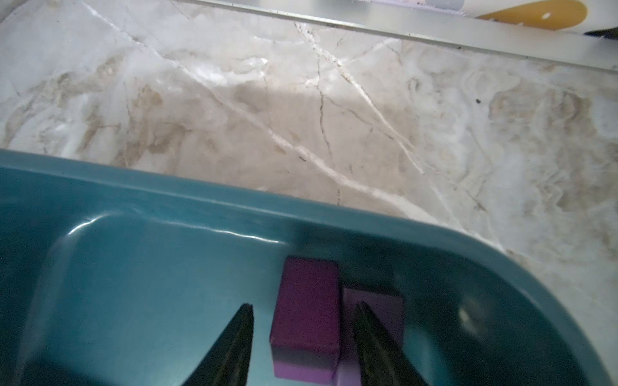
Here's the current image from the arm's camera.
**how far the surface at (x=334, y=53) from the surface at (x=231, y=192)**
It comes to 4.8 inches.

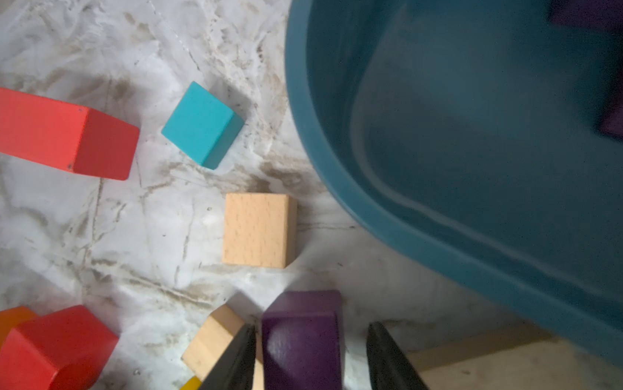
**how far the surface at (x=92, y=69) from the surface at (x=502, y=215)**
It comes to 9.3 inches.

